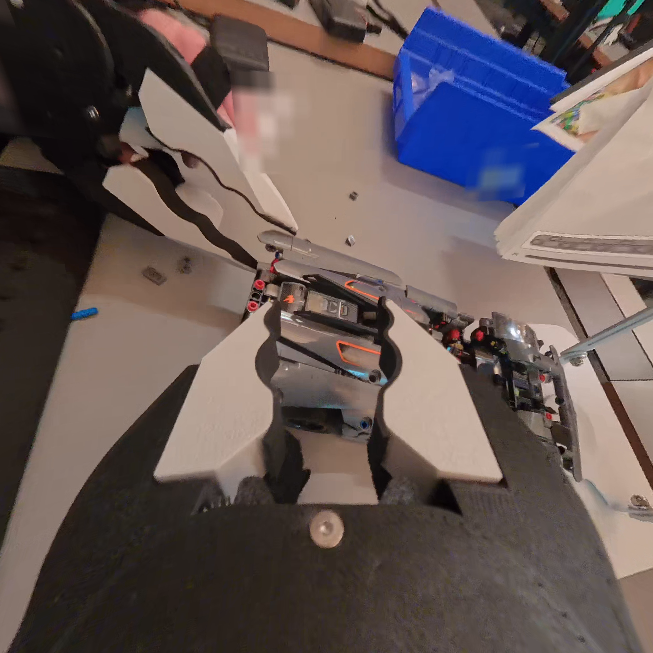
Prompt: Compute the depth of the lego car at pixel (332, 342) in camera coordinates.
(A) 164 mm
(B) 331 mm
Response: (A) 164 mm

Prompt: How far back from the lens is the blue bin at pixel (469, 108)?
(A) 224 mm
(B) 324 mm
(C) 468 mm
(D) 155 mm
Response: (B) 324 mm

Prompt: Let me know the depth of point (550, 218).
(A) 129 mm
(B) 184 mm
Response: (B) 184 mm

